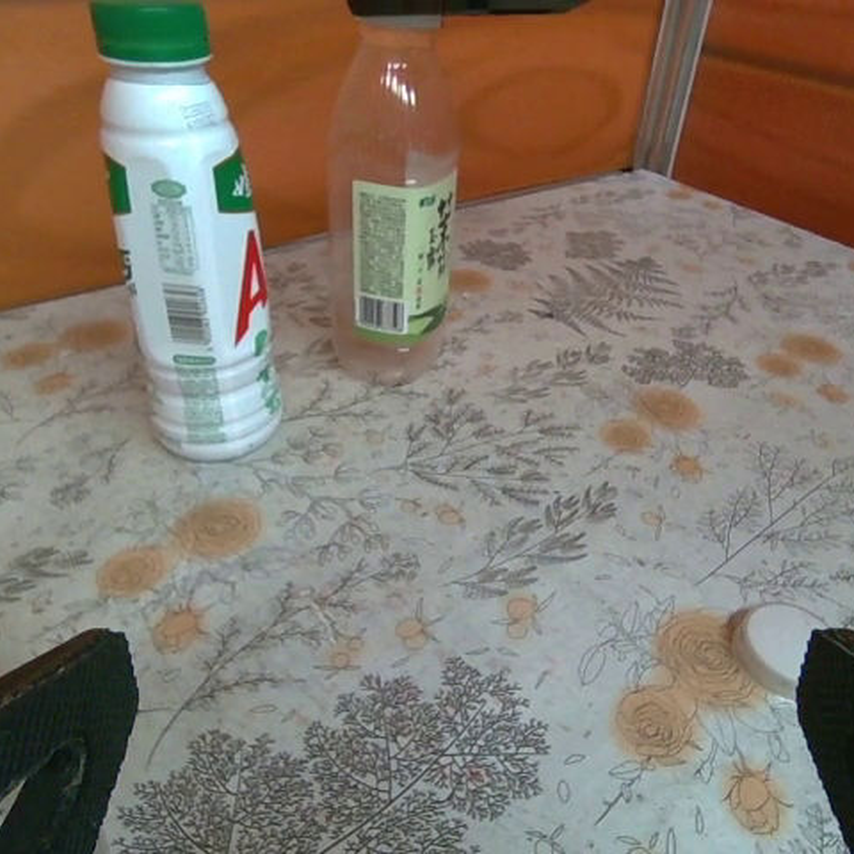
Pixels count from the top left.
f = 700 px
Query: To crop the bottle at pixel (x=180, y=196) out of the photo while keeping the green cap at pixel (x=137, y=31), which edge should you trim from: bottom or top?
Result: Bottom.
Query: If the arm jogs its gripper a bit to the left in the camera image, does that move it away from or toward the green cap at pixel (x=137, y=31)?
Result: Toward.
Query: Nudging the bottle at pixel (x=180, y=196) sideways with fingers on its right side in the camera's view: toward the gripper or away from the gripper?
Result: Away from the gripper.
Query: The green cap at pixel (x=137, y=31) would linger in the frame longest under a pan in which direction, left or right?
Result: Left.
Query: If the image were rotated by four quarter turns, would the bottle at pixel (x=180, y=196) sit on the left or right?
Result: Left.
